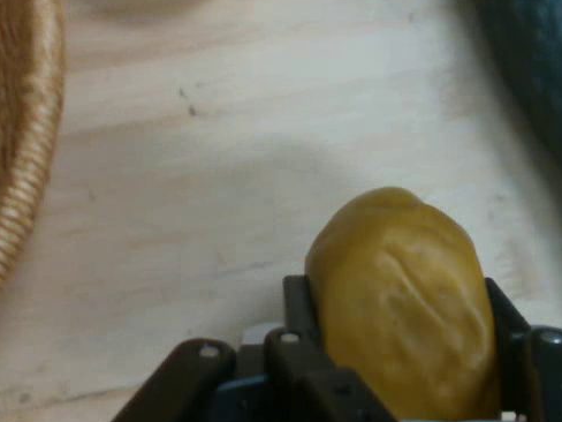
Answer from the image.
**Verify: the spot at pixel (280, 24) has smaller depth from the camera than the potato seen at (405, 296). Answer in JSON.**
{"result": false}

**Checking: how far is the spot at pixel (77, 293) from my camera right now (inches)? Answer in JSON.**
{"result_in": 9.9}

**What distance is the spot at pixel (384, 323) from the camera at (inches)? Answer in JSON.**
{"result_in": 6.0}

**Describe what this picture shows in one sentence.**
A black gripper holds a lumpy yellow-brown object above a pale wooden surface, with part of a woven item on the left and a dark bluish-green object at the upper right.

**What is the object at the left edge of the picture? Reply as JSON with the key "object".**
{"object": "woven basket"}

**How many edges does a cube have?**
A cube has twelve edges.

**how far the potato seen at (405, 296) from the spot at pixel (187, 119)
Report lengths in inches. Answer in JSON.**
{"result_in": 5.5}

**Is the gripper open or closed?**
It is partly open, with its fingers closed around an object.

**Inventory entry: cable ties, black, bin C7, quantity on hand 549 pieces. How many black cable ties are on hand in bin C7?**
549 pieces

